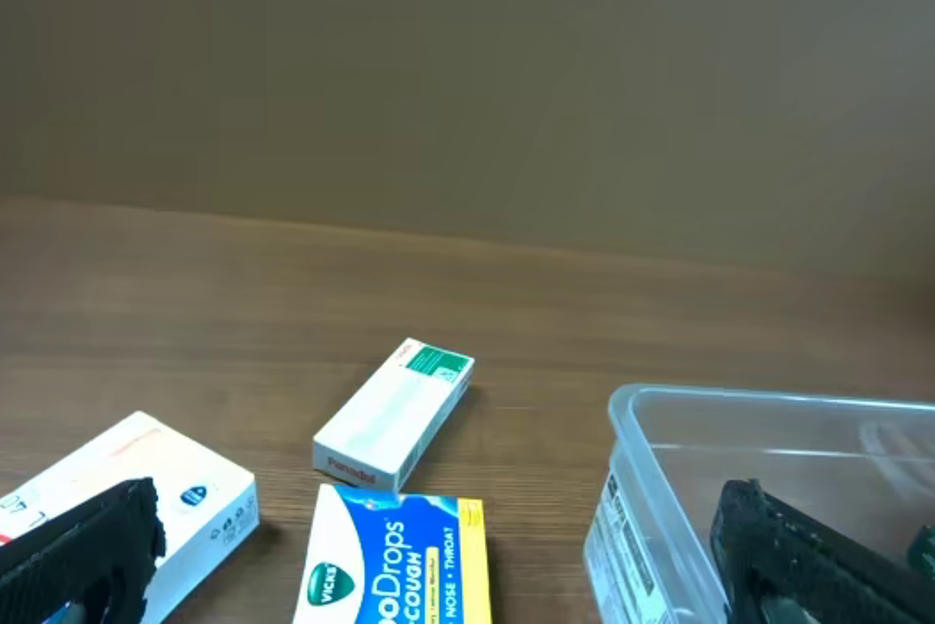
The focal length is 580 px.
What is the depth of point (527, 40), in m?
0.524
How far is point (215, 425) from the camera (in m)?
0.337
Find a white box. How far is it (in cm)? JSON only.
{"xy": [370, 445], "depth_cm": 30.5}
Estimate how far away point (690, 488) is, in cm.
27.5
